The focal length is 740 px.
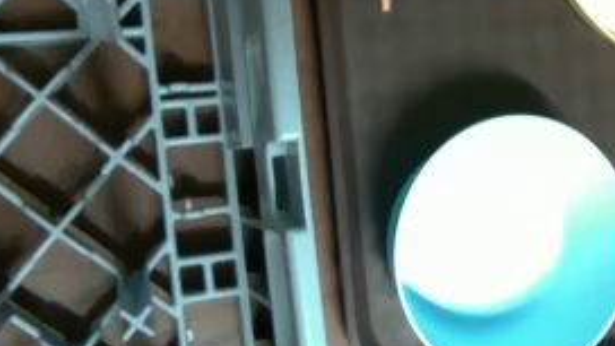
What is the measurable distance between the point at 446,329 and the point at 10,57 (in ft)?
0.732

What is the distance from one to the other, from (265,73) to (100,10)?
56 mm

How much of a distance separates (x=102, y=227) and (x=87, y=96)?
0.180 ft

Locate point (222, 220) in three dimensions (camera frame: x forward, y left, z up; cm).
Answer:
(32.6, 3.6, -2.1)

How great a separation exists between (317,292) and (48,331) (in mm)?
125

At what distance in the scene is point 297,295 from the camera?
0.804ft

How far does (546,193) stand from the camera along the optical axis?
35.5 centimetres

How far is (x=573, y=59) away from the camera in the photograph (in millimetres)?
372

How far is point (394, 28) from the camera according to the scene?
350mm

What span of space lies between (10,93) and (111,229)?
0.224 feet

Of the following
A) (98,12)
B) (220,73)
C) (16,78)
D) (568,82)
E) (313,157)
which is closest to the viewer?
(98,12)

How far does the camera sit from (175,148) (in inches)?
12.65

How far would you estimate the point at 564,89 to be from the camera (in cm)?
37.2

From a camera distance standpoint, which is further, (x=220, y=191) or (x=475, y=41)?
(x=475, y=41)

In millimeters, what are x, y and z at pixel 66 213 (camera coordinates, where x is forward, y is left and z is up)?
(305, 95, -16)

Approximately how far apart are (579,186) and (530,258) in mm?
47

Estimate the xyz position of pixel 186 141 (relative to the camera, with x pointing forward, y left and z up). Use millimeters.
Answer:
(318, 50, 13)

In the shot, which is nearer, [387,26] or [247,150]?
[247,150]

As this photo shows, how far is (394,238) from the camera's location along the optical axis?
308 mm

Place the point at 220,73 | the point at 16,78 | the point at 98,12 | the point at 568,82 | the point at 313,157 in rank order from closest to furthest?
the point at 98,12 → the point at 16,78 → the point at 220,73 → the point at 313,157 → the point at 568,82

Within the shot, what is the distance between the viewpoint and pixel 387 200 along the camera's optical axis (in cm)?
35.1

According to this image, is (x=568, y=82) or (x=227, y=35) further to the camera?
(x=568, y=82)

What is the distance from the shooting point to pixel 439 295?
0.355 m
